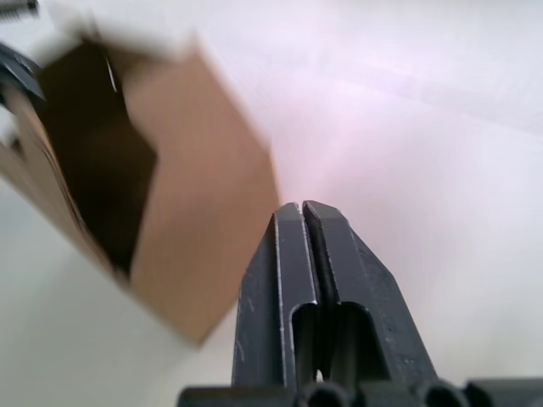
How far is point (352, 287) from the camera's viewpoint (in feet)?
0.200

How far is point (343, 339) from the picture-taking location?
61mm

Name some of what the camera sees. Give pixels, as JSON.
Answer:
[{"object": "box", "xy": [170, 195]}]

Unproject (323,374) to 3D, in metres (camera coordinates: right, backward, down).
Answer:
(0.011, -0.065, 0.034)

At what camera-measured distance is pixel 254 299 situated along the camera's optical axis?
2.41 inches

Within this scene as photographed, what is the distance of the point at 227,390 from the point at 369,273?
0.033m

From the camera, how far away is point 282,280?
0.063 meters

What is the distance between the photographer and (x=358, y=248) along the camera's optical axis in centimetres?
6.9

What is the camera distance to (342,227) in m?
0.073

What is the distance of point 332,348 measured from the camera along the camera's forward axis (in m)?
0.064

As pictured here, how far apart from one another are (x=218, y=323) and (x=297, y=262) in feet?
0.371

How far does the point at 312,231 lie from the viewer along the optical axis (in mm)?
76

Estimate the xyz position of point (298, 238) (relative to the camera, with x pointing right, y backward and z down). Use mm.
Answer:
(6, -72, 8)
